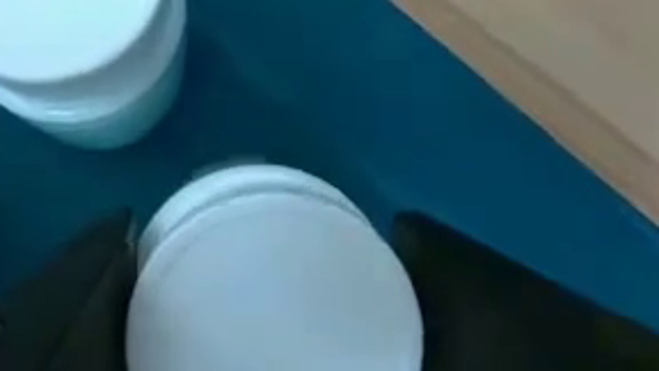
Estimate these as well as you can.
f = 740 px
If I drew a straight line from the spot at pixel 580,62 to the pill bottle at 278,328, how long would it be? -> Approx. 12.9 cm
The spot at pixel 104,150: more than 12 cm from the lens or not? Answer yes or no. -> Yes
How far away from the viewer does the pill bottle at 278,328 sit? -> Approx. 8.8 cm
Which one's nearer, the spot at pixel 580,62 or the spot at pixel 33,72? -> The spot at pixel 33,72
